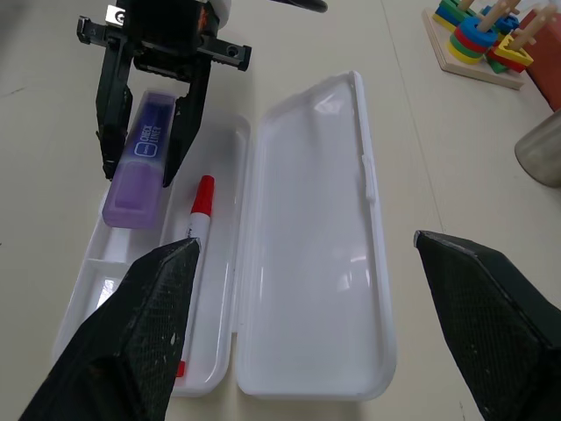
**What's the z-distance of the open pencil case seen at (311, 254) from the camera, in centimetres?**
19.2

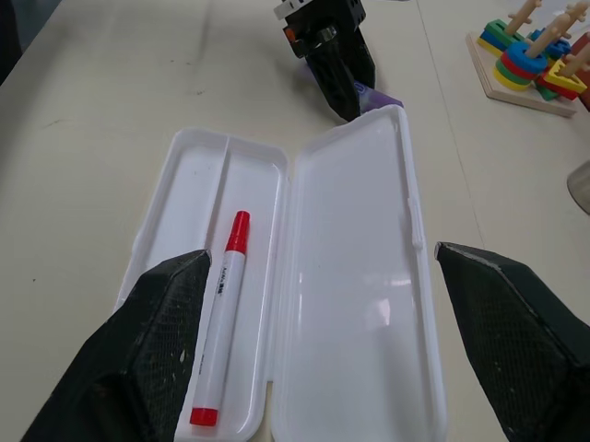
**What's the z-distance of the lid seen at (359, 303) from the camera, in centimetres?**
18.8

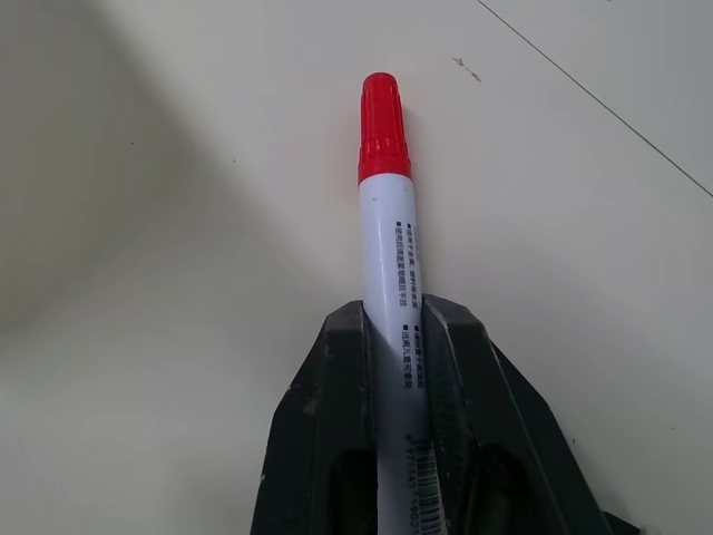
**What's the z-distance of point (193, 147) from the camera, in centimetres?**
12.1

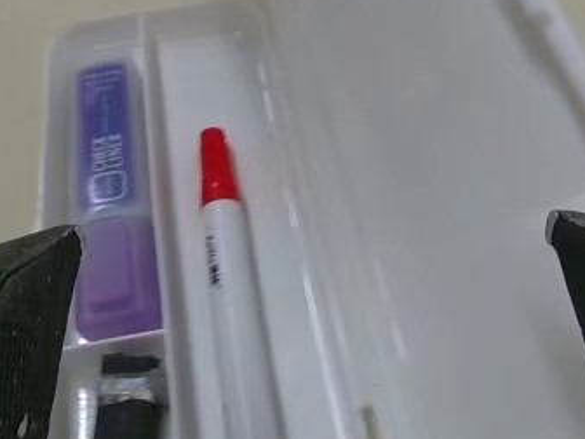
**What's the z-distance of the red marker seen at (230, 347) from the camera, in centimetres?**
20.2

